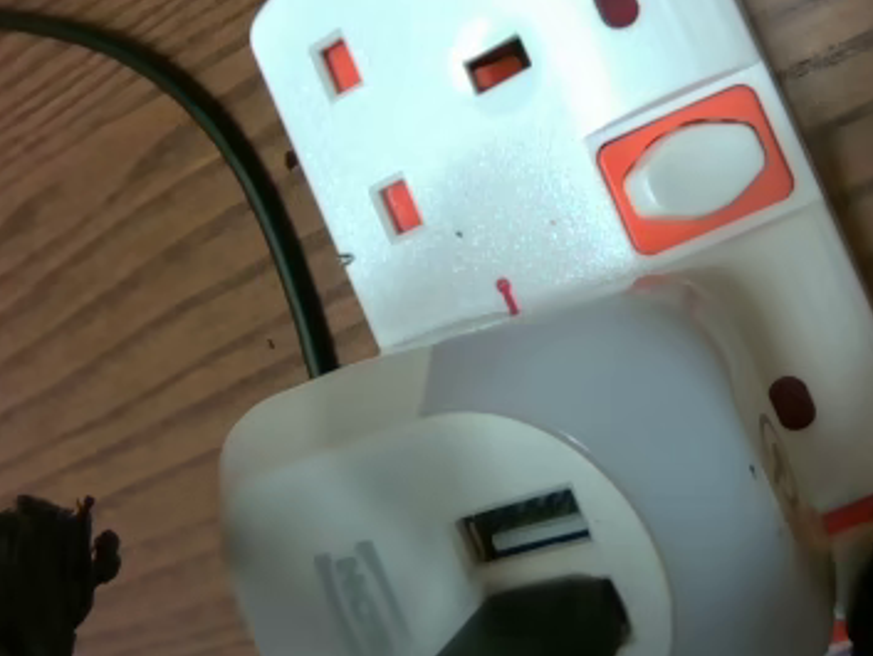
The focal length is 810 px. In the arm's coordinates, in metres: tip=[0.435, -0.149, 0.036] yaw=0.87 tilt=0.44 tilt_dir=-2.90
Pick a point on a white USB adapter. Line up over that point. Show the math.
White USB adapter: at (518, 491)
Where the gripper would land: (482, 546)
Error right in the image: about 0.008 m
Error up in the image: about 0.014 m
Image right, in the arm's axes = (cos(yaw), sin(yaw)) = (cos(0.87), sin(0.87)) = (0.645, 0.764)
Image up, in the arm's axes = (-sin(yaw), cos(yaw)) = (-0.764, 0.645)
Move = error right * image right + error up * image up = 0.008 * (0.645, 0.764) + 0.014 * (-0.764, 0.645) = (-0.006, 0.015) m
Target = tip + move = (0.435, -0.149) + (-0.006, 0.015) = (0.429, -0.134) m
Distance to move = sqrt((-0.006)^2 + 0.015^2) = 0.016 m
Already lined up (within 0.02 m)? 0.016 < 0.02, so yes
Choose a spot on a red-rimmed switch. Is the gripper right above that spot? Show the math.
Red-rimmed switch: at (693, 174)
Where the gripper would land: (482, 546)
Error right in the image: about 0.019 m
Error up in the image: about 0.043 m
Image right, in the arm's axes = (cos(yaw), sin(yaw)) = (cos(0.87), sin(0.87)) = (0.645, 0.764)
Image up, in the arm's axes = (-sin(yaw), cos(yaw)) = (-0.764, 0.645)
Move = error right * image right + error up * image up = 0.019 * (0.645, 0.764) + 0.043 * (-0.764, 0.645) = (-0.021, 0.042) m
Target = tip + move = (0.435, -0.149) + (-0.021, 0.042) = (0.414, -0.107) m
Distance to move = sqrt((-0.021)^2 + 0.042^2) = 0.047 m
Lined up (within 0.02 m)? 0.047 >= 0.02, so no
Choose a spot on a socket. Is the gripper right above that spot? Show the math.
Socket: at (493, 132)
Where the gripper would land: (482, 546)
Error right in the image: about -0.008 m
Error up in the image: about 0.048 m
Image right, in the arm's axes = (cos(yaw), sin(yaw)) = (cos(0.87), sin(0.87)) = (0.645, 0.764)
Image up, in the arm's axes = (-sin(yaw), cos(yaw)) = (-0.764, 0.645)
Move = error right * image right + error up * image up = -0.008 * (0.645, 0.764) + 0.048 * (-0.764, 0.645) = (-0.042, 0.025) m
Target = tip + move = (0.435, -0.149) + (-0.042, 0.025) = (0.393, -0.124) m
Distance to move = sqrt((-0.042)^2 + 0.025^2) = 0.049 m
Lined up (within 0.02 m)? 0.049 >= 0.02, so no
